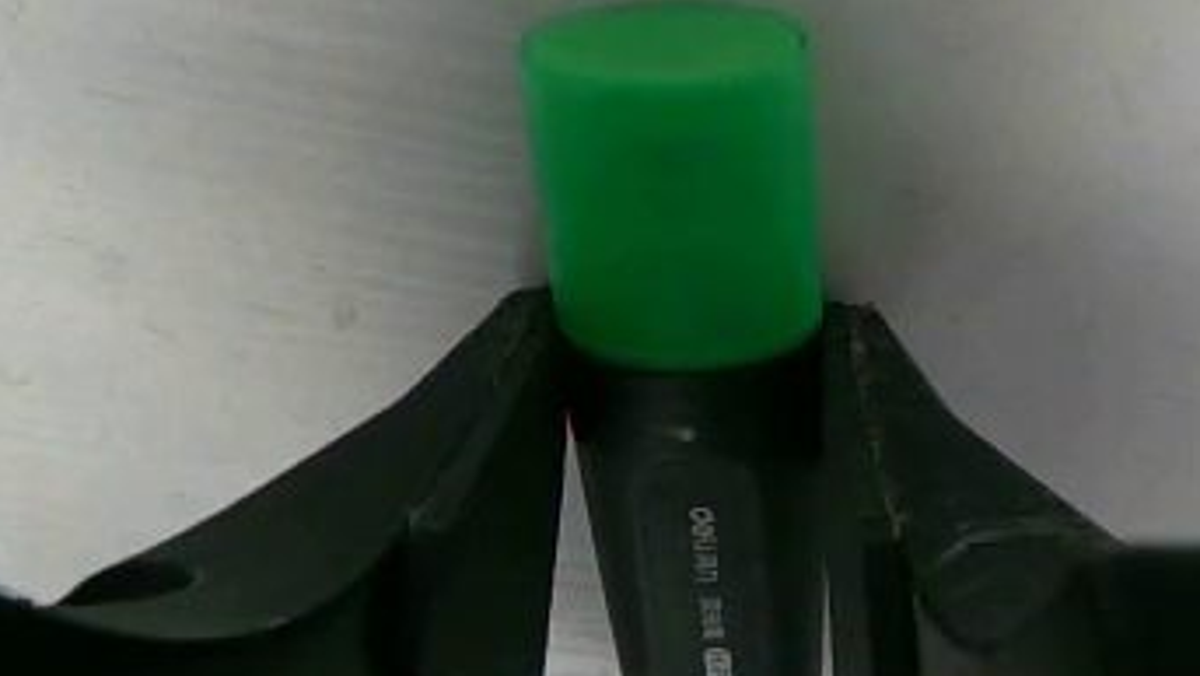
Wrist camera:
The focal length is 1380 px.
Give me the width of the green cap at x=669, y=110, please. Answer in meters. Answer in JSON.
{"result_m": 0.025}
